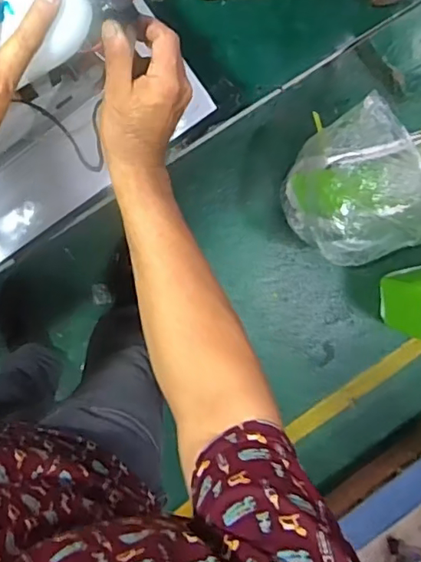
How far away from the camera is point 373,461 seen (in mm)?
1606

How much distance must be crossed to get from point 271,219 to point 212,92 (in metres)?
0.811

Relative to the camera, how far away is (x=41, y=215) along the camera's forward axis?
67.6 cm

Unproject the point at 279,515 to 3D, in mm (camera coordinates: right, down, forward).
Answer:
(40, 138, 351)

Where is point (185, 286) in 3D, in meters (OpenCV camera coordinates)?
(-0.023, 0.003, 0.463)

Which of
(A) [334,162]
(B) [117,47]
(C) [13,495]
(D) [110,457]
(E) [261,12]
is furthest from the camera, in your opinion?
(A) [334,162]

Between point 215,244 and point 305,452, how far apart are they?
25.16 inches

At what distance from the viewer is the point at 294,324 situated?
1.587 m

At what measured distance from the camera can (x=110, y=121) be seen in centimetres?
46.2

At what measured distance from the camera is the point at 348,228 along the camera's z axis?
1225 millimetres

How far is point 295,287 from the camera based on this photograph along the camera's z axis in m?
1.560

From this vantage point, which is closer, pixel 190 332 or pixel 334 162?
pixel 190 332

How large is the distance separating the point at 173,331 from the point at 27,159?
0.348 metres

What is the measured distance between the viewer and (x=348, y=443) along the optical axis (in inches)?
62.55

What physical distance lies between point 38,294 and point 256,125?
2.384 ft

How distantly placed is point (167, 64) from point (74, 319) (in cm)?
105.5

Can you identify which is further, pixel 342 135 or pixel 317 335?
pixel 317 335

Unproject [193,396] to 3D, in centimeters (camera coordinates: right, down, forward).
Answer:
(-1.5, 9.0, 44.8)

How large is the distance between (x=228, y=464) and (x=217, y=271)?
1124 millimetres

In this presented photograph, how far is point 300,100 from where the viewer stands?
144.7 cm

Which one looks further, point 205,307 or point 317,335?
point 317,335

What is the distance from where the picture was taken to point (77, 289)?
139.9 centimetres

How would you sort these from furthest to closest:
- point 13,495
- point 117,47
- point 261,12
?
point 261,12 → point 117,47 → point 13,495
